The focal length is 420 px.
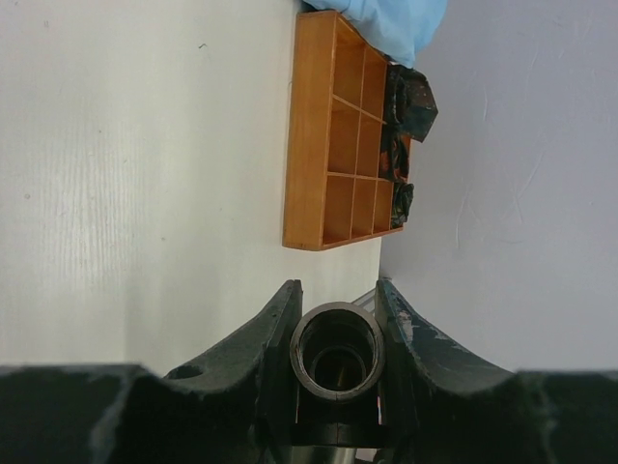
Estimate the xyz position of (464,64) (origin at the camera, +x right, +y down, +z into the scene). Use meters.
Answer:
(0.303, -0.325, 0.784)

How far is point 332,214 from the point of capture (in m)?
0.54

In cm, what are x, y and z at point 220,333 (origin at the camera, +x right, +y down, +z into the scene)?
(-8.4, 9.8, 40.9)

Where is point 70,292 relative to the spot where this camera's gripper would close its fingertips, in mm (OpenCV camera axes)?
(-159, 19, 122)

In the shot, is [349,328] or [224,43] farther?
[224,43]

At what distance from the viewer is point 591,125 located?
0.70 meters

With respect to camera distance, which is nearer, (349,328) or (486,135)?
(349,328)

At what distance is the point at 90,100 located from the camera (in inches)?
10.57

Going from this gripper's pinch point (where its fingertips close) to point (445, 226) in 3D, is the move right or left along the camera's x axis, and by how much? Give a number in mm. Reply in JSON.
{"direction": "right", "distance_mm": 269}

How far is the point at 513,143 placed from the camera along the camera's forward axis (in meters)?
0.76

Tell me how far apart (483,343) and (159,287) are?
2.294ft

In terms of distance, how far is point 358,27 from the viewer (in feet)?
1.55

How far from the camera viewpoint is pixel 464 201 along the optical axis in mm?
809

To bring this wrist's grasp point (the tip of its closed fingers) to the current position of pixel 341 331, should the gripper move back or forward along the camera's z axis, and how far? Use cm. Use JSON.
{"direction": "back", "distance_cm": 3.1}

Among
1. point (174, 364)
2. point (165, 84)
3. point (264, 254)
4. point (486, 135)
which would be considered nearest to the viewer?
point (165, 84)

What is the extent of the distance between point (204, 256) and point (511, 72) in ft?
2.23

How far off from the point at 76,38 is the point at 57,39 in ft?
0.04

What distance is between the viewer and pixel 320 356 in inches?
4.77

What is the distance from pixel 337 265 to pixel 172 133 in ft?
1.21

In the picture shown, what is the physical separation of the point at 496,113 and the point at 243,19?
0.56 meters

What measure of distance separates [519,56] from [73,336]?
2.658 feet

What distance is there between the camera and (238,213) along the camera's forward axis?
0.41m

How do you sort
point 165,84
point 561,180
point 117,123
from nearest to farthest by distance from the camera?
point 117,123
point 165,84
point 561,180

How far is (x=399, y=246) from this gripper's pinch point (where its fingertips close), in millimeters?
754

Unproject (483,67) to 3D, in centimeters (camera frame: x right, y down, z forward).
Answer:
(33.3, -31.5, 76.9)

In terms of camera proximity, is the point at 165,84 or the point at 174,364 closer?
the point at 165,84

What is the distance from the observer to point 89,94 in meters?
0.27
